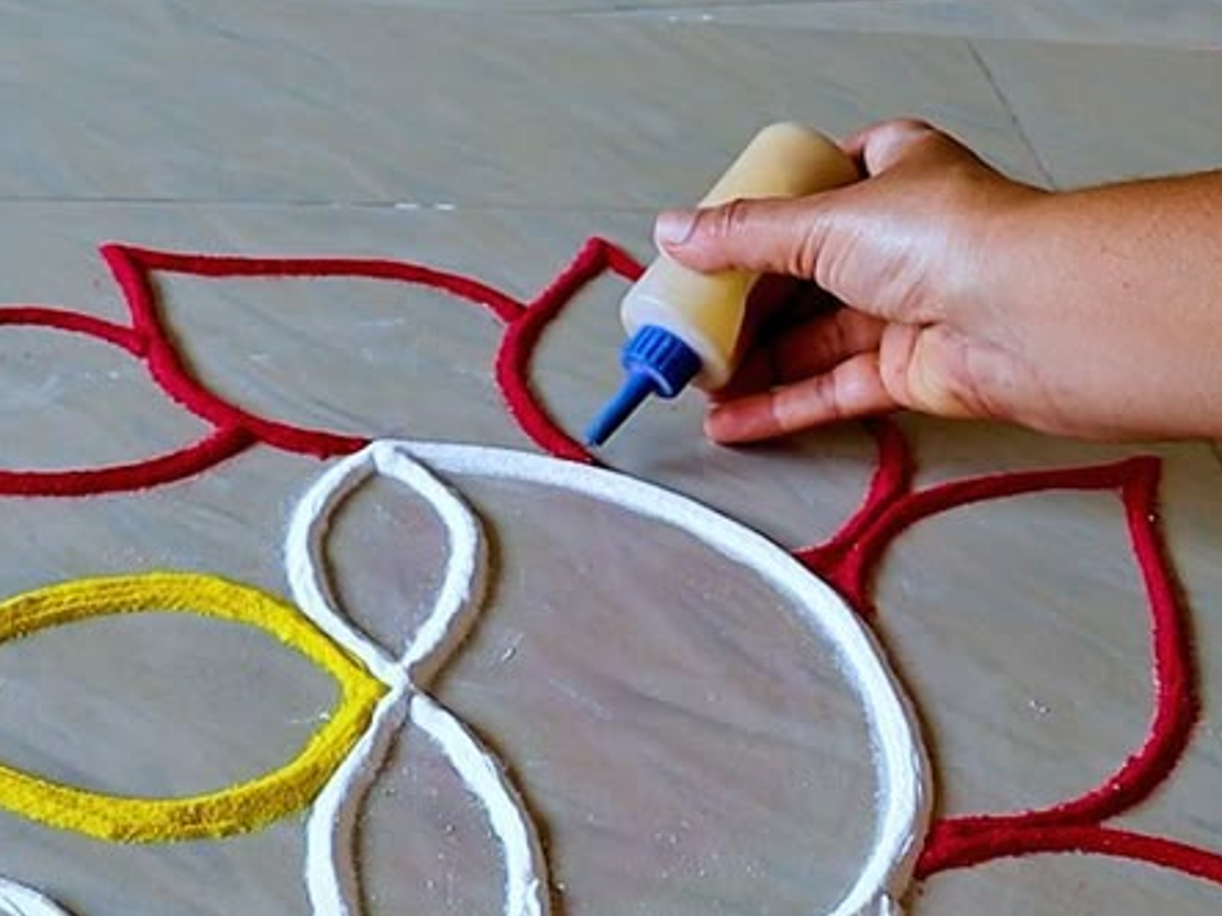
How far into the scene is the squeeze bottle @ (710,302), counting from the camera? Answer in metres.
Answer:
The camera is 1.129 metres from the squeeze bottle @ (710,302).
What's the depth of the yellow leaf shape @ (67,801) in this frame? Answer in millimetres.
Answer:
Approximately 1039 millimetres.
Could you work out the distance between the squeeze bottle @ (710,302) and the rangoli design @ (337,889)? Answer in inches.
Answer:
My estimate is 9.4 inches.
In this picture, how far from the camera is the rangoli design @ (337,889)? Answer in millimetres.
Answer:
I'd say 1016 millimetres.
